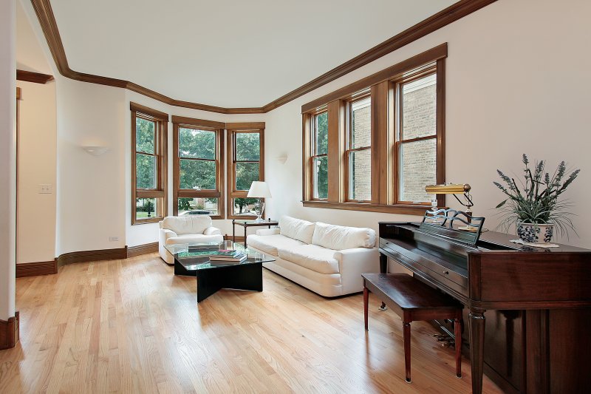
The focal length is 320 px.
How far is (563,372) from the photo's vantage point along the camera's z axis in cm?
176

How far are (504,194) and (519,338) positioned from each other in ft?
4.37

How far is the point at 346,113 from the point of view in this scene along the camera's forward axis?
15.8 feet

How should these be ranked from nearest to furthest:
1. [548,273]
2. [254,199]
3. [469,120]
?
[548,273] < [469,120] < [254,199]

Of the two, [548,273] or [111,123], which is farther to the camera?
[111,123]

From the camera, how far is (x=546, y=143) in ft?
8.14

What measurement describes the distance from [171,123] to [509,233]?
5.94 m

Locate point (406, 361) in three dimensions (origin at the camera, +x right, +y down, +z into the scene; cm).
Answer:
(71, 105, 203)

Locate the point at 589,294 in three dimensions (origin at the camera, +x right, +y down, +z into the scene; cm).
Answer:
(158, 52, 172)

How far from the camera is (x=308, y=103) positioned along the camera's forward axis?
5469 millimetres

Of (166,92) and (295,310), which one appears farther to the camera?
(166,92)

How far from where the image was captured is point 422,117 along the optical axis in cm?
369

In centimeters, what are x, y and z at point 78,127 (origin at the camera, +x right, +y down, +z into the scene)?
(-345, -110, 508)

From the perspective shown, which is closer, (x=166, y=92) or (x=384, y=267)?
(x=384, y=267)

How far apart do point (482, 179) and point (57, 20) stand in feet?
15.4

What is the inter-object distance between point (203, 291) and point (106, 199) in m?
2.96

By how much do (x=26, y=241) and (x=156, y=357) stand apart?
3477mm

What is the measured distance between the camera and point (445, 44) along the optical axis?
10.7 feet

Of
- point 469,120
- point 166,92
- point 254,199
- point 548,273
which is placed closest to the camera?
point 548,273

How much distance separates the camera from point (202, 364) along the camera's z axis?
7.24ft

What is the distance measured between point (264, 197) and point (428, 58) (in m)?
3.99

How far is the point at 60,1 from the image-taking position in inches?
122

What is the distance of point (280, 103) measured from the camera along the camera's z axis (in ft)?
20.8
